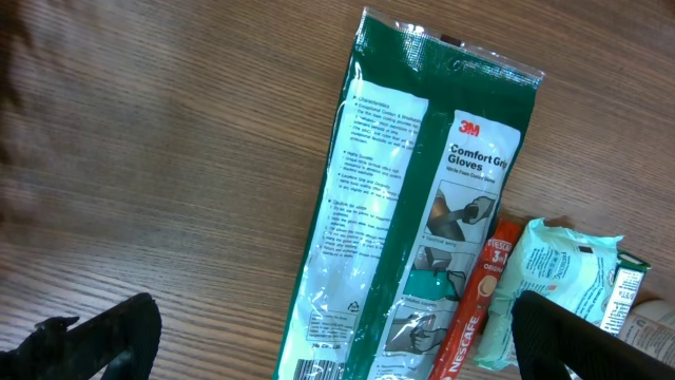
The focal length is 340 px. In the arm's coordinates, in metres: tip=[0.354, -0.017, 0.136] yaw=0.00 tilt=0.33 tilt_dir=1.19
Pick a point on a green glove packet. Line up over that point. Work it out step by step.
Green glove packet: at (423, 211)
Where the gripper would land: (310, 206)
Offset right in the image ≈ 0.076 m
Offset up in the image ≈ -0.002 m
Image right, in the arm's axes = (cos(yaw), sin(yaw)) = (cos(0.00), sin(0.00)) = (1.000, 0.000)
Image up, in the arm's axes = (-sin(yaw), cos(yaw)) = (0.000, 1.000)
Move = offset right * image right + offset up * image up = 0.076 * (1.000, 0.000) + (-0.002) * (0.000, 1.000) = (0.076, -0.002) m
Goal = tip + move = (0.354, -0.017) + (0.076, -0.002) = (0.430, -0.019) m
Length of the move = sqrt(0.076^2 + (-0.002)^2) = 0.076 m
Lined up before moving (within 0.02 m)? 0.076 >= 0.02, so no
